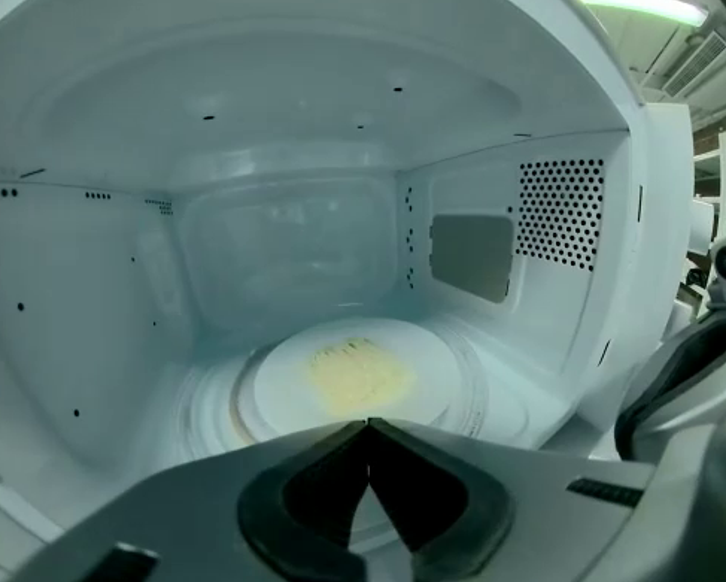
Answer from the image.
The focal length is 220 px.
**Question:** What distance is pixel (266, 188) from the camera at, in m?
**Answer:** about 0.235m

**Question:** What distance is pixel (376, 226) from the camera at, in m?
**Answer:** about 0.290m

**Question:** What distance is pixel (564, 351) from the camera at, in m?
**Answer:** about 0.121m

**Question:** What distance is pixel (193, 296) from the camera at, in m?
**Answer:** about 0.232m

